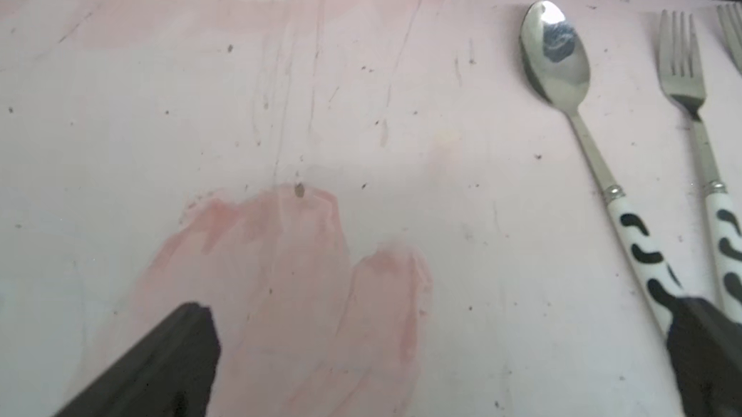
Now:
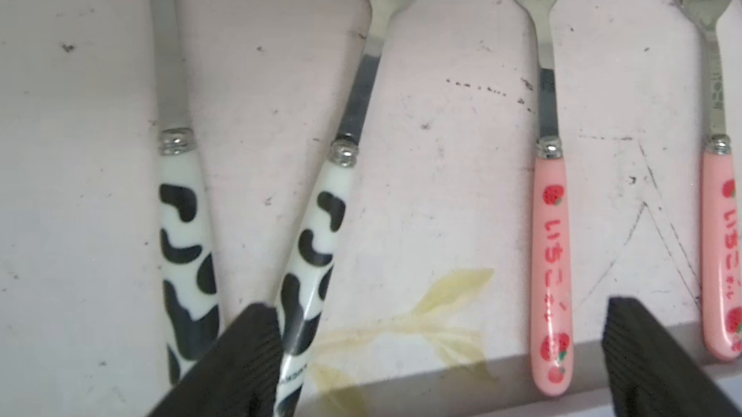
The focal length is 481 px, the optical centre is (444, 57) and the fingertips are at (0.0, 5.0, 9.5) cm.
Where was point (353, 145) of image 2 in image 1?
[720, 181]
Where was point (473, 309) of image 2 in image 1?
out of view
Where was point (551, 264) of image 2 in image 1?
out of view
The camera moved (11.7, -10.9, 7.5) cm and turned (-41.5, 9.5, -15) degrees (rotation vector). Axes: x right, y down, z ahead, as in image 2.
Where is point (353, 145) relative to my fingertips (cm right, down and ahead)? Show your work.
Match in image 1: (720, 181)
Lens distortion: small
Corrected for the turn = (720, 181) rotated by (41.5, -9.5, 15) degrees = (635, -121)
Parallax in x = 635 - 353 = 282 px
Pixels from centre = 635 - 444 = 191 px
Depth = (focal length * move right - pixels from centre * move ahead) / parallax = (481 * 11.7 - 191 * 7.5) / 282 = (5627.7 - 1432.5) / 282 = 4195.2 / 282 = 14.9 cm
Right of the camera ≈ -2.8 cm
Down from the camera ≈ 2.5 cm
Offset = (right, down, depth) - fingertips = (-2.8, 2.5, 14.9) - (0.0, 5.0, 9.5) = (-2.8, -2.5, 5.4) cm
Would the fingertips close on that exact spot? no
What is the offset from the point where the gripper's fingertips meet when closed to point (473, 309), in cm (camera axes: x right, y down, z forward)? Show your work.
Match in image 1: out of view, so can't triangulate
Depth ≈ 17.0 cm
Right of the camera ≈ 1.0 cm
Down from the camera ≈ 8.4 cm
Offset = (right, down, depth) - fingertips = (1.0, 8.4, 17.0) - (0.0, 5.0, 9.5) = (1.0, 3.4, 7.5) cm
Would the fingertips close on that exact spot? no
